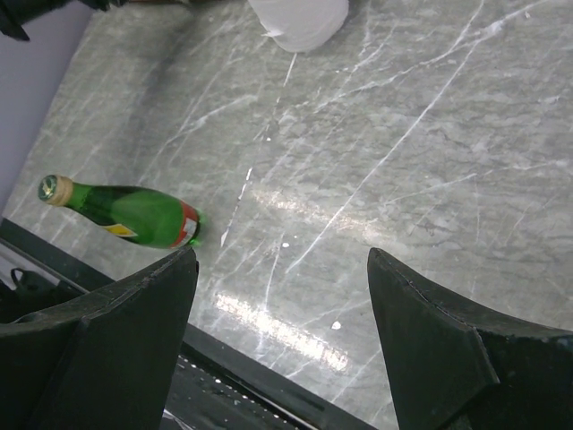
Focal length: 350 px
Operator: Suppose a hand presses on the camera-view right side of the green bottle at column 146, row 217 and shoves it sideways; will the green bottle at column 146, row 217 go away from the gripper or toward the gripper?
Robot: Away from the gripper
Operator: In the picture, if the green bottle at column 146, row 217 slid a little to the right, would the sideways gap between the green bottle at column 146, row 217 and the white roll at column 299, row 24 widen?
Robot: No
